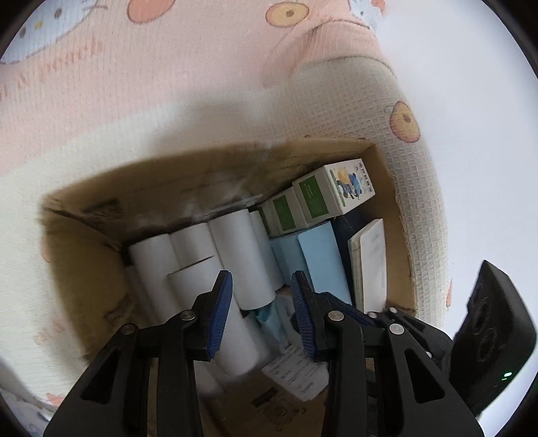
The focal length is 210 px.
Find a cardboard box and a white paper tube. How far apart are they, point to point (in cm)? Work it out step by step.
Cardboard box: at (335, 188), depth ≈ 17.7 cm
White paper tube: at (232, 231), depth ≈ 19.3 cm
Offset across the image ≈ 10.1 cm
Depth offset = 19.3 − 17.7 = 1.6 cm
Distance = √(offset across the image² + depth offset²) = √(10.1² + 1.6²) = 10.2 cm
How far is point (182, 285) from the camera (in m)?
0.161
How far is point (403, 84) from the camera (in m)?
0.201
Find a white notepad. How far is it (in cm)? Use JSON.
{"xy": [367, 244], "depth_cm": 19.3}
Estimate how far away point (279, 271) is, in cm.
22.6
